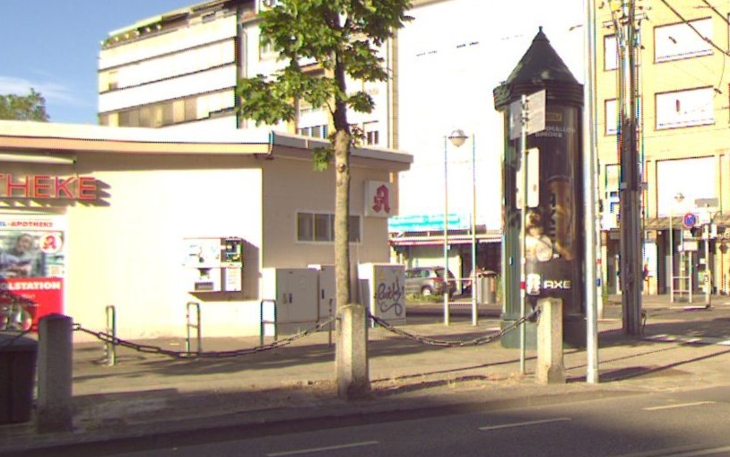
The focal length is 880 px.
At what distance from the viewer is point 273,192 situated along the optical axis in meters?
19.0

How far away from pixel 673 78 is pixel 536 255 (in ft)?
95.6

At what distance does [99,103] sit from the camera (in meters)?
73.6

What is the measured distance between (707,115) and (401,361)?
3121 centimetres

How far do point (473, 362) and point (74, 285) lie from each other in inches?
359

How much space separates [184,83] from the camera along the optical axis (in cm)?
6626

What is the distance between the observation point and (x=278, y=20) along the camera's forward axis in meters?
10.1

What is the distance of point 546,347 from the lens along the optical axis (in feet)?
35.0

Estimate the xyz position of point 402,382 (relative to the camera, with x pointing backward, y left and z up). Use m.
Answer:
(-10.47, -0.46, -1.75)

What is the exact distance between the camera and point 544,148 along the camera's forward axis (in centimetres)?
1468

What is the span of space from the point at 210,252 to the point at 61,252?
2.77m

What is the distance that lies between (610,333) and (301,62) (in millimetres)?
8569

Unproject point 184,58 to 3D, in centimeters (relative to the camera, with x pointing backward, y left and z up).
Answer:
(-6609, 1249, 1158)

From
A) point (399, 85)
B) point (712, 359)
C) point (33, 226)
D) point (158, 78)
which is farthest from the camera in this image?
point (158, 78)

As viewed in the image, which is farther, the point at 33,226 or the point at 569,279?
the point at 33,226

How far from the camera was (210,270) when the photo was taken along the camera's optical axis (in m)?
18.3

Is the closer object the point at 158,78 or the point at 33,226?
the point at 33,226

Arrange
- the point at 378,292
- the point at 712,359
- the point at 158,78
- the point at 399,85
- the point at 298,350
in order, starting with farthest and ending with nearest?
the point at 158,78, the point at 399,85, the point at 378,292, the point at 298,350, the point at 712,359

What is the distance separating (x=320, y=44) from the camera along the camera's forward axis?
9.95m

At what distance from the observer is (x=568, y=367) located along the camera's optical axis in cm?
1197

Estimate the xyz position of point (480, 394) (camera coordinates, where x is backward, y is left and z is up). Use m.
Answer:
(-10.01, -1.33, -1.83)

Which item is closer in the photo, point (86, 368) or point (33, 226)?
point (86, 368)

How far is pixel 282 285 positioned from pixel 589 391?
30.9ft
